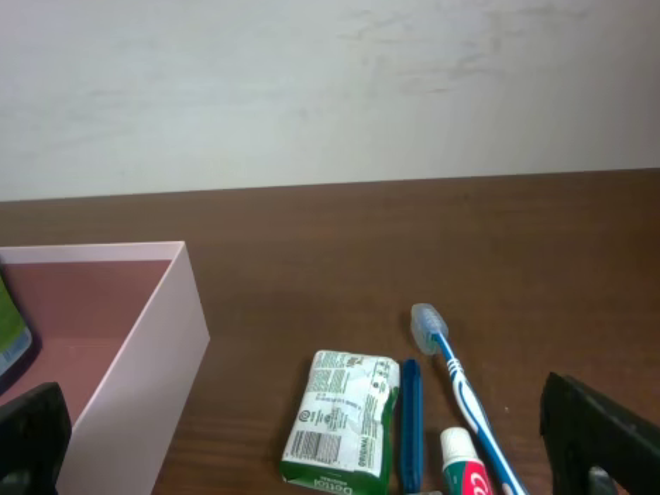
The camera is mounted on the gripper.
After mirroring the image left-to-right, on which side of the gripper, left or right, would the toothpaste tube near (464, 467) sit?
Left

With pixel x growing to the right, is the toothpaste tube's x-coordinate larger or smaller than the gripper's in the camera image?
Larger

